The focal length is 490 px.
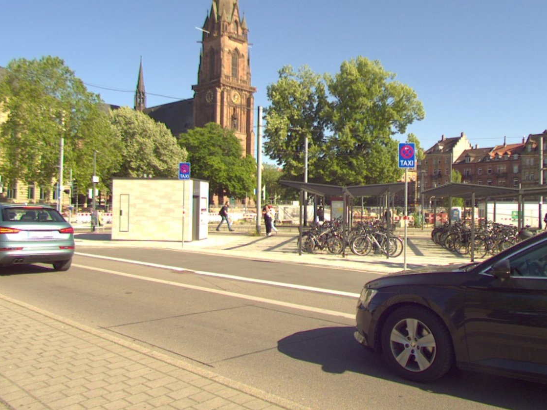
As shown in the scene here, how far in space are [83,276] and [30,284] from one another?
5.39 ft

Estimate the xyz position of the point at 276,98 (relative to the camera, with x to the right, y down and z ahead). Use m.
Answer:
(0.43, -13.07, 61.41)

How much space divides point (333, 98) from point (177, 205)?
46.7 meters

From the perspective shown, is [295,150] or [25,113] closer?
[295,150]

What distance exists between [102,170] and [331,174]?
99.9 feet

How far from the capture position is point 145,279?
11.2 meters

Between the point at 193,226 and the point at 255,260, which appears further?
the point at 193,226

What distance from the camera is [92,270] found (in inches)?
500

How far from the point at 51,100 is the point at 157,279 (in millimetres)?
60728

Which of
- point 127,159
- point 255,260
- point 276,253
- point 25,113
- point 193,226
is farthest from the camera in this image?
point 127,159

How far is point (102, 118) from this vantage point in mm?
66636

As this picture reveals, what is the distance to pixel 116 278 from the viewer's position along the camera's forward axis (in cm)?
1127

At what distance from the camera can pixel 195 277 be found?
11612mm

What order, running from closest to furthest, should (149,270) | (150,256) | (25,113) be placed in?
(149,270) < (150,256) < (25,113)

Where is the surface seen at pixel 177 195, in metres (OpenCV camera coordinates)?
(-4.33, -0.44, 22.56)

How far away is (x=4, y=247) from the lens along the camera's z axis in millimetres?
10381

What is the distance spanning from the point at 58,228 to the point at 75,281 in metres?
1.31

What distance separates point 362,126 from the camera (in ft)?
190

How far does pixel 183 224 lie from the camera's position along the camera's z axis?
22.5 metres

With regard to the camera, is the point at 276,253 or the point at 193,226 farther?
the point at 193,226

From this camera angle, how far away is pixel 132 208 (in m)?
23.0

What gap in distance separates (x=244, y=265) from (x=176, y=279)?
2934 mm

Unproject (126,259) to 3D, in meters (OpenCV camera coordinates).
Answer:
(-4.61, 1.66, 15.92)
